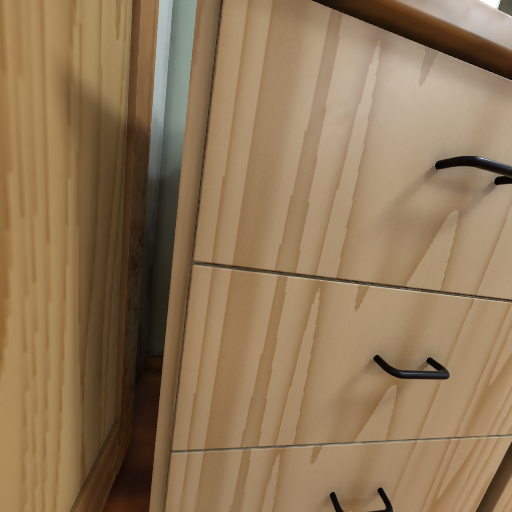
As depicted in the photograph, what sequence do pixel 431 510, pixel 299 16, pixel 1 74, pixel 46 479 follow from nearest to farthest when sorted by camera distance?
pixel 1 74 < pixel 299 16 < pixel 46 479 < pixel 431 510

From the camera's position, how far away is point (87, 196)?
0.238 meters

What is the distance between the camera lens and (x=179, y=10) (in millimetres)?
539

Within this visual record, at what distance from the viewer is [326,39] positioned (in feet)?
0.561

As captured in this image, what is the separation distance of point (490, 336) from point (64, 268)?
0.528 meters

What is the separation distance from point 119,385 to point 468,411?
1.904 ft

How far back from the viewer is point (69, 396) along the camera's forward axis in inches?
10.01

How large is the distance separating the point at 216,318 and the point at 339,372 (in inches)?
6.55

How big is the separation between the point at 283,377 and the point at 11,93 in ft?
1.100

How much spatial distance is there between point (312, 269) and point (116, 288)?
0.317 m

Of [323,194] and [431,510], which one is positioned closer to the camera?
[323,194]

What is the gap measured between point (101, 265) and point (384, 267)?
0.359 meters

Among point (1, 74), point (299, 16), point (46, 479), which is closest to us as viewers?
point (1, 74)

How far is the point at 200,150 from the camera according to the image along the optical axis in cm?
18.3

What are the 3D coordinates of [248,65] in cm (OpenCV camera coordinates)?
(-0.6, -15.2, 16.6)

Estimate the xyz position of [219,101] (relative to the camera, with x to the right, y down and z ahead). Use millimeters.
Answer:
(-30, -125, 169)

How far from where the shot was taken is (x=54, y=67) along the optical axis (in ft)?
0.568

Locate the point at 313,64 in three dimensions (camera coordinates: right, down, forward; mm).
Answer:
(48, -160, 174)

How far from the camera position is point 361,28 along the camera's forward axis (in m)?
0.173

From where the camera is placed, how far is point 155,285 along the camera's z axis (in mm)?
686

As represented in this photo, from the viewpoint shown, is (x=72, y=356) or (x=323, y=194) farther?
(x=72, y=356)

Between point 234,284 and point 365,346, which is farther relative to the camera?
point 365,346

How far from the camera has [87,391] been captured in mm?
295
